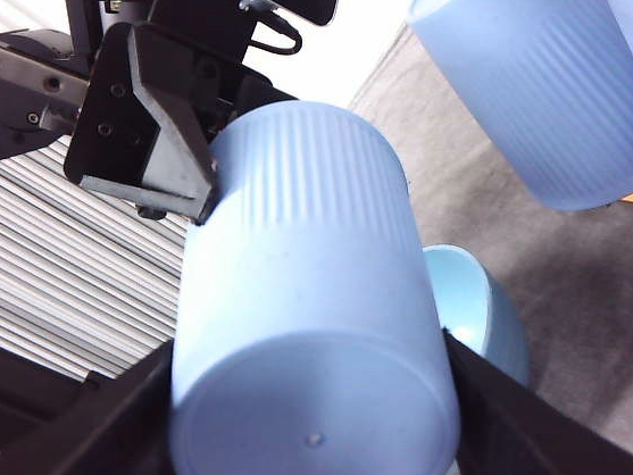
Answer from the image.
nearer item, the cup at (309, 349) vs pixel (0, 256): cup at (309, 349)
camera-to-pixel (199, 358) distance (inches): 3.5
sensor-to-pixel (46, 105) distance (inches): 8.4
